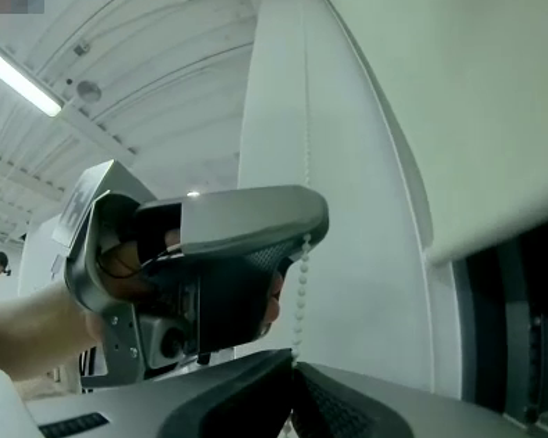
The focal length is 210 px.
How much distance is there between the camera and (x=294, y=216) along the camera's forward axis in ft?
0.353

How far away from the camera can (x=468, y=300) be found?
151 mm

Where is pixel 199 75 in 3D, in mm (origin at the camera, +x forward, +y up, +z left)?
(1391, 1055, 551)

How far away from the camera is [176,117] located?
173.7 centimetres

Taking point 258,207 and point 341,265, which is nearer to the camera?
point 258,207

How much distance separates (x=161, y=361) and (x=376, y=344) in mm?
189

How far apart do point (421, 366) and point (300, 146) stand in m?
0.300

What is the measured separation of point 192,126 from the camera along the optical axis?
1.848 meters

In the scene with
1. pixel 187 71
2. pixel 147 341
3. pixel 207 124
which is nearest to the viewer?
pixel 147 341

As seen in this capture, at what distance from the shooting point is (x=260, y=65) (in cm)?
39.5

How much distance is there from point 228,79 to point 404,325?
1.772 metres

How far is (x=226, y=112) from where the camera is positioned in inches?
67.87

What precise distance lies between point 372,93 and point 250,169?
22.3cm

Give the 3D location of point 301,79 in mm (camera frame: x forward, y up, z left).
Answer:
(341, 246, -44)

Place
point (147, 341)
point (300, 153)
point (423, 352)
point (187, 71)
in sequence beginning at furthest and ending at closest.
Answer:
point (187, 71)
point (300, 153)
point (423, 352)
point (147, 341)

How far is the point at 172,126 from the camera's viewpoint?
1.832 metres

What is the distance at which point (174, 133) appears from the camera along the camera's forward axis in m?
1.914

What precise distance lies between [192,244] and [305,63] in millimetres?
414

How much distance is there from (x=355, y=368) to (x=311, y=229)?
164mm

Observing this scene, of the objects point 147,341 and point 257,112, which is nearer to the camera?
point 147,341

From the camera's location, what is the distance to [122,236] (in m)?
0.121

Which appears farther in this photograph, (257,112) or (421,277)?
(257,112)

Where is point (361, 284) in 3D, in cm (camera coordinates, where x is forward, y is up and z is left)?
(19.6, -6.7, -9.0)
